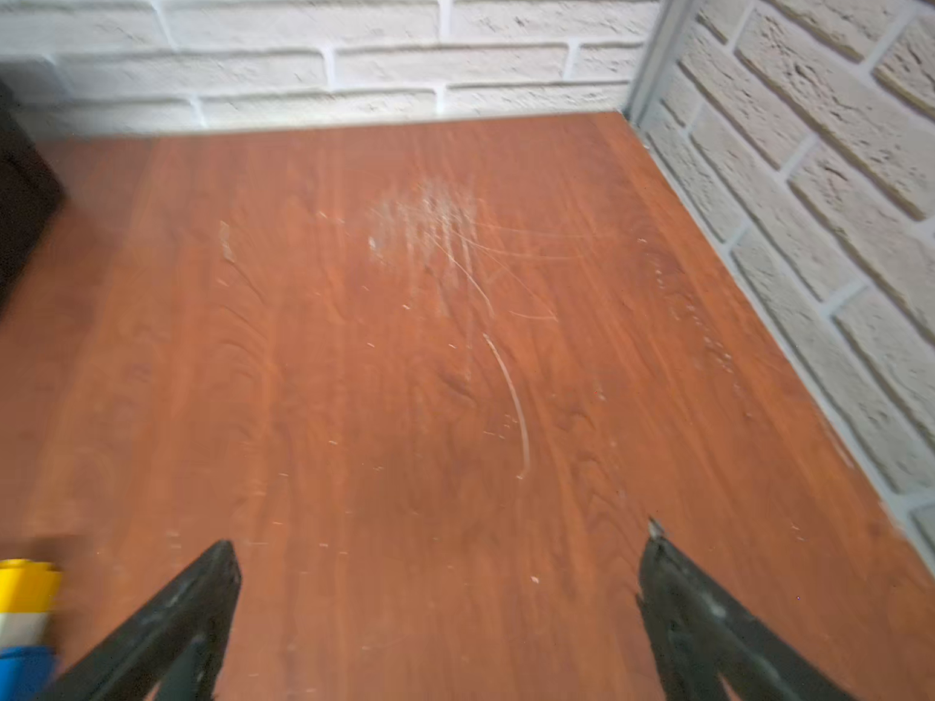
Operator: fingers to the yellow brick how far
Options: 29 cm | 21 cm | 15 cm
Robot: 29 cm
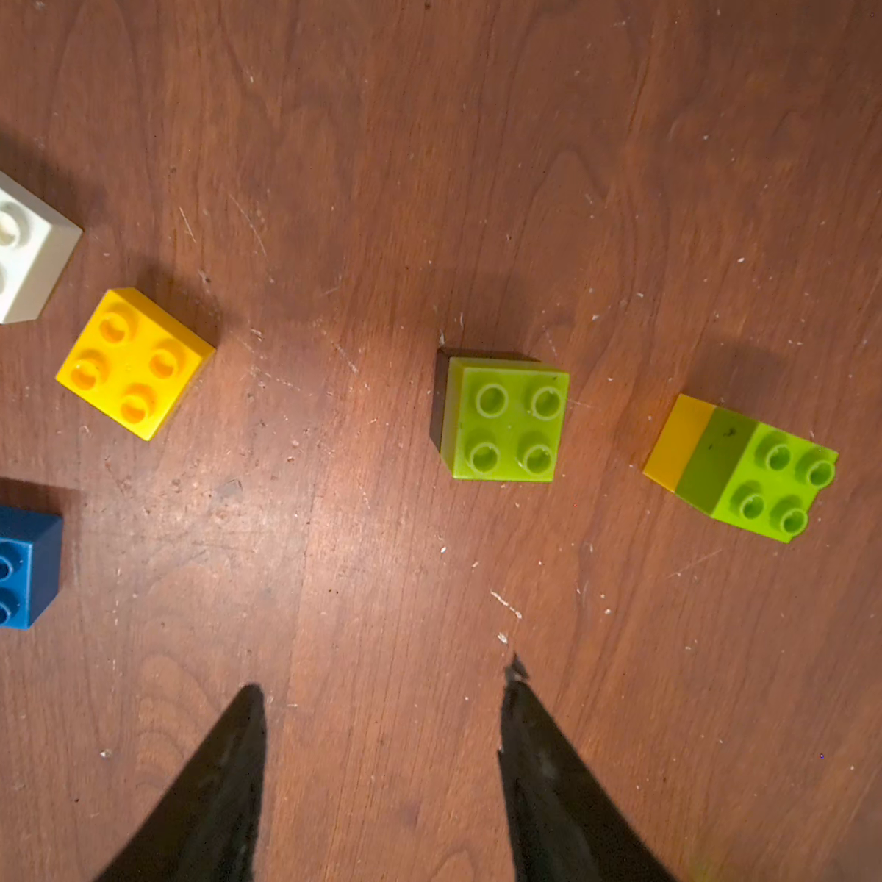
Operator: fingers to the lime-green brick seen at (503, 420) how far
Options: 20 cm | 12 cm | 8 cm | 5 cm
Robot: 8 cm
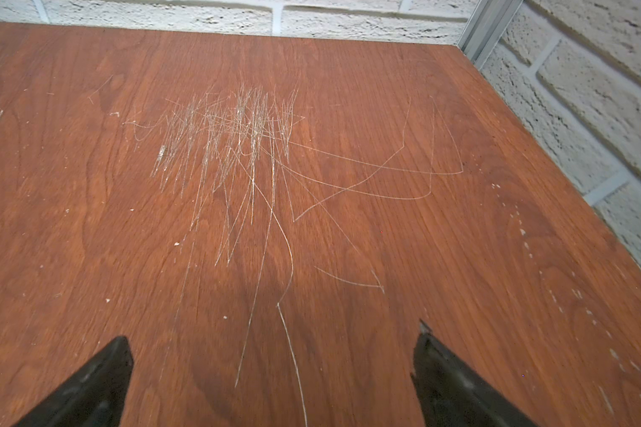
Operator: fingers to the white brick seen at (573, 151) how far
Options: 20 cm | 38 cm | 11 cm | 6 cm
Robot: 38 cm
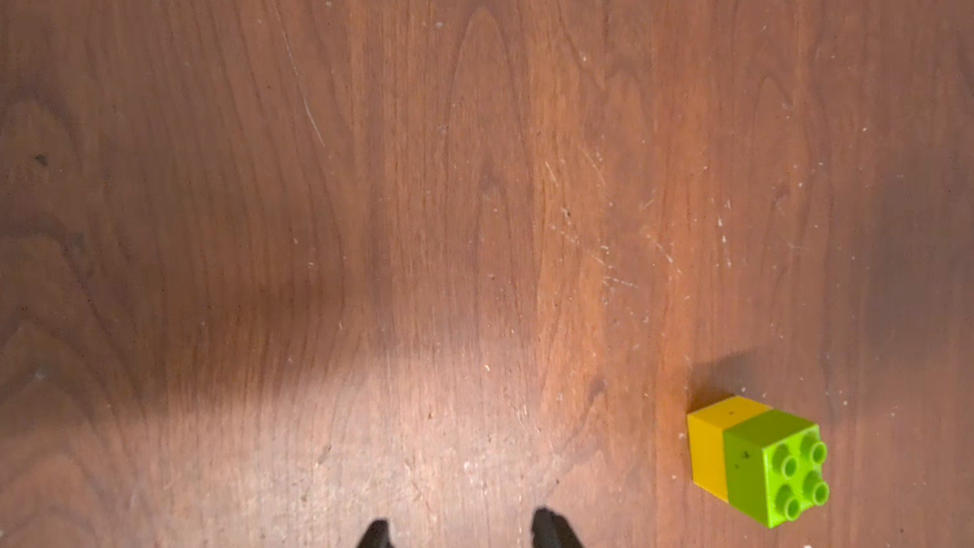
Operator: fingers to the lime-green brick seen at (775, 453) how far
Options: 15 cm | 22 cm
Robot: 15 cm
